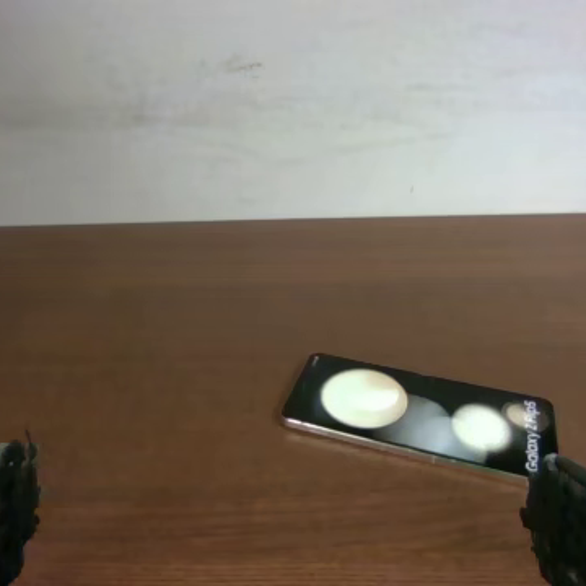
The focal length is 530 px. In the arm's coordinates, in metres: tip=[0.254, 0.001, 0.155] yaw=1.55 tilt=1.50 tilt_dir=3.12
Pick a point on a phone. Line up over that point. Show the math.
Phone: at (401, 412)
Spot straight below the gripper: below the picture
Error right in the picture ≈ 0.063 m
Error up in the picture ≈ 0.189 m
Picture right, in the arm's axes = (cos(yaw), sin(yaw)) = (cos(1.55), sin(1.55)) = (0.021, 1.000)
Picture up, in the arm's axes = (-sin(yaw), cos(yaw)) = (-1.000, 0.021)
Move = error right × picture right + error up × picture up = 0.063 × (0.021, 1.000) + 0.189 × (-1.000, 0.021) = (-0.188, 0.067) m
Goal = tip + move = (0.254, 0.001) + (-0.188, 0.067) = (0.066, 0.068) m
Length of the move = √((-0.188)² + 0.067²) = 0.200 m
Lined up to begin with (within 0.02 m)? 0.200 ≥ 0.02, so no
